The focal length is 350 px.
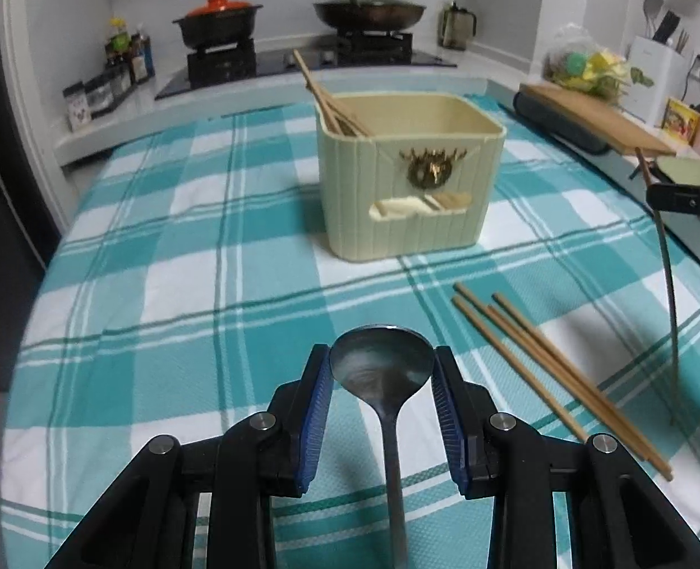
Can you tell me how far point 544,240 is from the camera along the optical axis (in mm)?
345

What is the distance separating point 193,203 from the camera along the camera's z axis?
1.323ft

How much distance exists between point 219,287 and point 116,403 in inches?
5.64

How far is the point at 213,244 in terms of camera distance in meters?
0.347

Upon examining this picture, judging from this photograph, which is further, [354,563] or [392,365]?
[354,563]

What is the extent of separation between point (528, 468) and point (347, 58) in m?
0.946

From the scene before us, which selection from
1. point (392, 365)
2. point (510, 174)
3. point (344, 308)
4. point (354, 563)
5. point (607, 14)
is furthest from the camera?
point (607, 14)

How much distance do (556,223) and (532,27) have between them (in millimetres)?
772

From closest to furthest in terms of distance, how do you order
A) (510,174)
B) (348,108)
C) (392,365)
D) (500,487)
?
(500,487) → (392,365) → (348,108) → (510,174)

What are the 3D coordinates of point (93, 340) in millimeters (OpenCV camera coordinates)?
(-245, 55, 259)

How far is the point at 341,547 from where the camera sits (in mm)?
161

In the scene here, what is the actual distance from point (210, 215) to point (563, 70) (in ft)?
3.125

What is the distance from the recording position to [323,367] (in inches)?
4.40

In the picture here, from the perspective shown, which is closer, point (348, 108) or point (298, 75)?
point (348, 108)

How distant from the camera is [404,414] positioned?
22.2 cm

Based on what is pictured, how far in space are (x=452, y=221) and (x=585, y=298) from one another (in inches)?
6.14

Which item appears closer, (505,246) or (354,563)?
(354,563)

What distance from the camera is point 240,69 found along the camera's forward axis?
70.8cm

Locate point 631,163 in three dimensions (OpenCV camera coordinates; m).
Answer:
(0.436, -0.185, 0.381)

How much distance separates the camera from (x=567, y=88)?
0.702 meters

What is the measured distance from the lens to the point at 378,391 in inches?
4.90

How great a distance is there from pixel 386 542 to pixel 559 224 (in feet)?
1.263

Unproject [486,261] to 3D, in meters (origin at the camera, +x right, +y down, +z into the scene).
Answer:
(0.134, -0.022, 0.323)
